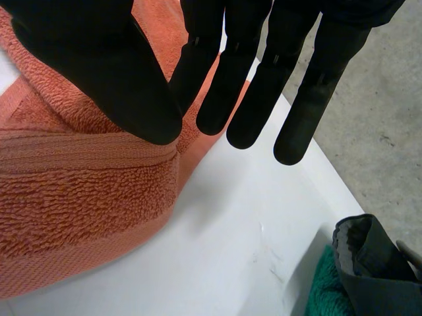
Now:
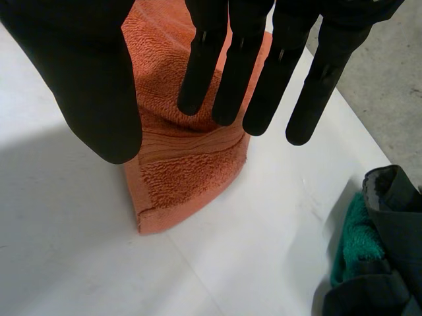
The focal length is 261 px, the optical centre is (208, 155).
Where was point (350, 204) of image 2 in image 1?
[319, 260]
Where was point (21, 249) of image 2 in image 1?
out of view
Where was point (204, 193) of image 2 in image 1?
[89, 242]
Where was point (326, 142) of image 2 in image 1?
[294, 184]
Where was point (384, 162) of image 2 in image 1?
[357, 211]
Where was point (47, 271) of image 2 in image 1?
out of view
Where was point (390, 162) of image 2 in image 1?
[363, 211]
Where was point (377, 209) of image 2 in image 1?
[350, 270]
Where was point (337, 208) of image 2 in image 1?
[304, 265]
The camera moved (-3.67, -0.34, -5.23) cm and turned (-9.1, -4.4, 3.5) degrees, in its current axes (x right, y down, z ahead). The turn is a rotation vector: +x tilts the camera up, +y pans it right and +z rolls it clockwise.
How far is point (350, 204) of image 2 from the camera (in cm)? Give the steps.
In image 1: (319, 260)
Lens distortion: small
Corrected for the turn = (319, 260) rotated by (9.1, 4.4, -3.5) degrees = (342, 210)
Parallax in x = 342 - 350 = -8 px, too small to triangulate
Depth by eye ≈ 32.4 cm
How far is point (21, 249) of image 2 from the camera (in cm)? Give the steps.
In image 1: out of view, so can't triangulate
Depth by eye ≈ 11.6 cm
